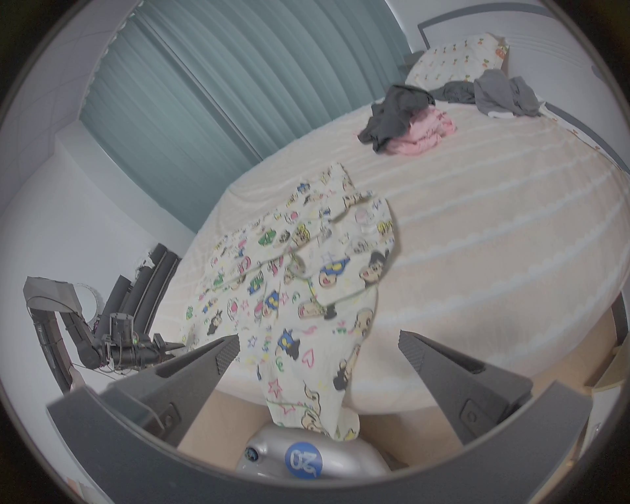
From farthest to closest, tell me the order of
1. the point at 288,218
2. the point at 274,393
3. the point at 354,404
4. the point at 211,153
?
the point at 211,153
the point at 288,218
the point at 274,393
the point at 354,404

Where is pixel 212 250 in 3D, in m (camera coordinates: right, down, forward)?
(-0.431, -0.010, 0.648)

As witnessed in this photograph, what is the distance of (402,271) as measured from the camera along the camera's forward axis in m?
0.218

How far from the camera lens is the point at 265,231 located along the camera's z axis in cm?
47.1

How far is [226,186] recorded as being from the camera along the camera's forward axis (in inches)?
69.37

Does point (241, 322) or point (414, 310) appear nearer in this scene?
point (414, 310)

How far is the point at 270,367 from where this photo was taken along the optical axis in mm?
226

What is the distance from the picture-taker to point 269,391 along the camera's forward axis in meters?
0.204

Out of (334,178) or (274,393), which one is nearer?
(274,393)

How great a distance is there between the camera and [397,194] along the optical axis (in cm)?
30.3

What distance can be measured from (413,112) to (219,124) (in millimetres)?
1683

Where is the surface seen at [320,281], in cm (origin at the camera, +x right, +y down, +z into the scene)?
(0.8, 4.3, 24.7)

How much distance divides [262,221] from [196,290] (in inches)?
12.80

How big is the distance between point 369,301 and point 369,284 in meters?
0.024

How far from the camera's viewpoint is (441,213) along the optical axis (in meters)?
0.230

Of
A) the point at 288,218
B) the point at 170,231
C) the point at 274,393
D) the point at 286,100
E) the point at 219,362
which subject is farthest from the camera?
the point at 170,231

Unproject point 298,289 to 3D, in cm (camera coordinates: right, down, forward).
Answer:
(-2.7, 5.9, 26.9)

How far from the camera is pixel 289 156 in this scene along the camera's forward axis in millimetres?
906

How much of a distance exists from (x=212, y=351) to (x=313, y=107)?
1.695m

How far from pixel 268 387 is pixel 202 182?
2.184 m

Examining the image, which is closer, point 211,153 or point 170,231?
point 211,153

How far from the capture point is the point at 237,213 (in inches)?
29.41

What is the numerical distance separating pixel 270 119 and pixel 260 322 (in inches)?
64.74
